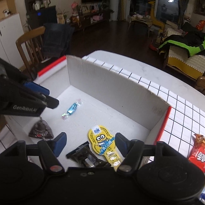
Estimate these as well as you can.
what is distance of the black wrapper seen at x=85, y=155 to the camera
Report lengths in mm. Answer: ~208 mm
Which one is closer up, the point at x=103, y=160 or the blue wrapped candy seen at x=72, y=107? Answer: the point at x=103, y=160
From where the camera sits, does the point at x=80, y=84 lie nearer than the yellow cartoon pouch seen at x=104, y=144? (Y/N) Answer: N
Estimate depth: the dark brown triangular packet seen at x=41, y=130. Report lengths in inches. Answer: ~9.1 in
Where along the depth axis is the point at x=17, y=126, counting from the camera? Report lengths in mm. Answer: ~208 mm
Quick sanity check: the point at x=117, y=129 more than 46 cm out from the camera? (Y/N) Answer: N
